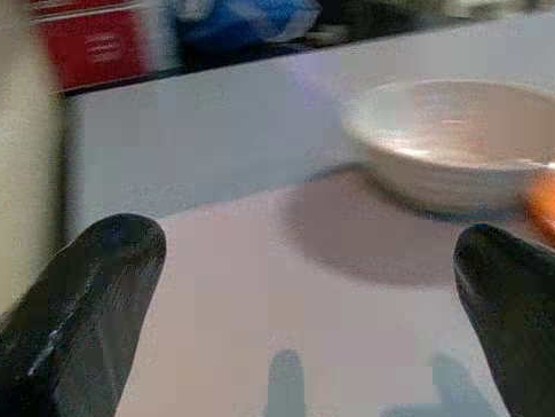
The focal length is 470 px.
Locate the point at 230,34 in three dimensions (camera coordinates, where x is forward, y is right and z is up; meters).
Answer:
(0.825, -0.083, 0.309)

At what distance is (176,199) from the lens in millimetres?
378

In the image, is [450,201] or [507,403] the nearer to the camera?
[507,403]

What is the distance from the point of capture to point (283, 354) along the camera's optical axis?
23.6 cm

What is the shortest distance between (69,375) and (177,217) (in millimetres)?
300

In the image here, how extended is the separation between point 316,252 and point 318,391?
10.4 cm

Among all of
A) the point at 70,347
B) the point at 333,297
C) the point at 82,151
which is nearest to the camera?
the point at 70,347

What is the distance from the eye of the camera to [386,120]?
15.08 inches

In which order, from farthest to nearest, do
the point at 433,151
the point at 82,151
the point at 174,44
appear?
the point at 174,44 → the point at 82,151 → the point at 433,151

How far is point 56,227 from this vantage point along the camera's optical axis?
42.4 cm

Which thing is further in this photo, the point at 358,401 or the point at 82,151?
the point at 82,151

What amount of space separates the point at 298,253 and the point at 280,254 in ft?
0.037

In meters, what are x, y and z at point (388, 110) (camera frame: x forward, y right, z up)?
(0.383, 0.091, 0.081)

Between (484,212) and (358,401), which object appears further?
(484,212)

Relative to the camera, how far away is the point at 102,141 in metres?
0.500

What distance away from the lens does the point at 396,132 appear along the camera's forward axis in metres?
0.389

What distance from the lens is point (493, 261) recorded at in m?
0.088

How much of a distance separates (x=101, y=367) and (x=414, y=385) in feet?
0.585

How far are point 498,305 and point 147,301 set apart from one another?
67 millimetres

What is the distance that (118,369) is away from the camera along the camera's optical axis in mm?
79

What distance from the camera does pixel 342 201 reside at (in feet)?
1.159

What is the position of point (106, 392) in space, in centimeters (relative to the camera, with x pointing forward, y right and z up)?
(7.4, -2.7, -2.9)
